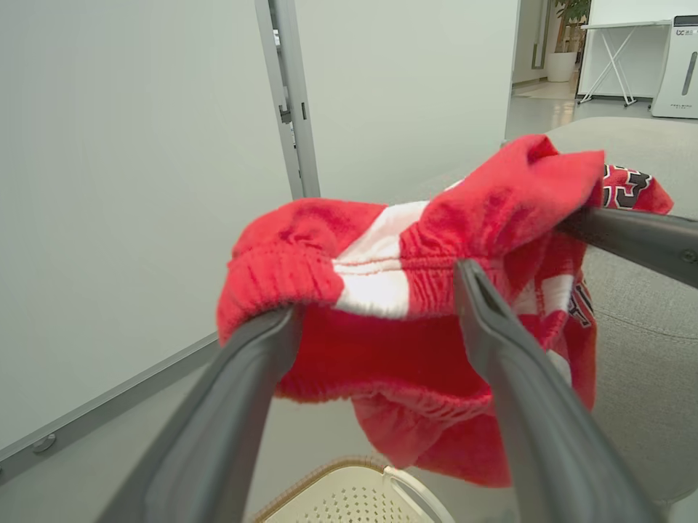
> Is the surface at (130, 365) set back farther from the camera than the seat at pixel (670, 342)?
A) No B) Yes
B
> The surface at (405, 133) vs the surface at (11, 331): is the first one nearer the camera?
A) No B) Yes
A
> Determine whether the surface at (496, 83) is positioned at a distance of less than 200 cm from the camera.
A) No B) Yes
B
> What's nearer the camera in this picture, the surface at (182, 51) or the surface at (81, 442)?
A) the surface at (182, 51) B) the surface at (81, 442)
A
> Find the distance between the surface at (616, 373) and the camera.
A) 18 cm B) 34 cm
B
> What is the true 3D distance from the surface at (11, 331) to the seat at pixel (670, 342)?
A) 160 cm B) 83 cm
B
